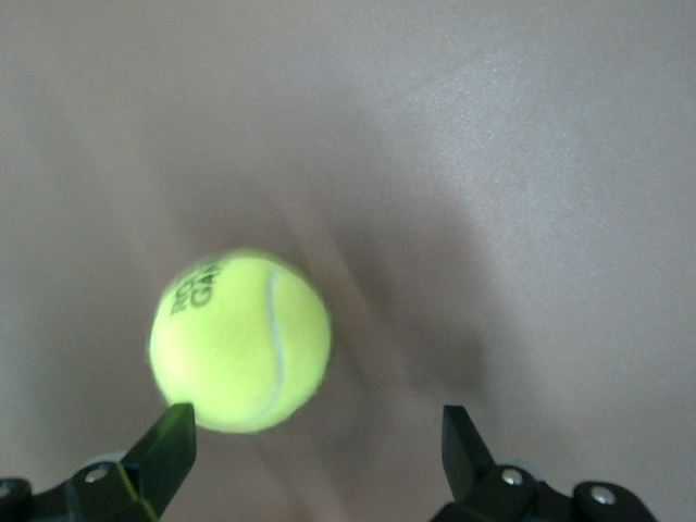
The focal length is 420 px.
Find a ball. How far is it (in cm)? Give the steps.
Pixel: (240, 337)
Opposite edges: (150, 341), (330, 341)
Size in pixels = 330 - 150 = 180 px
Physical size ~ 6.5 cm
Distance from the camera = focal length * physical size / size in pixels = 420 * 6.5 / 180 = 15.2 cm
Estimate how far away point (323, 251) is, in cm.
18.6
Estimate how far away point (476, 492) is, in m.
0.10
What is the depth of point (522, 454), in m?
0.18
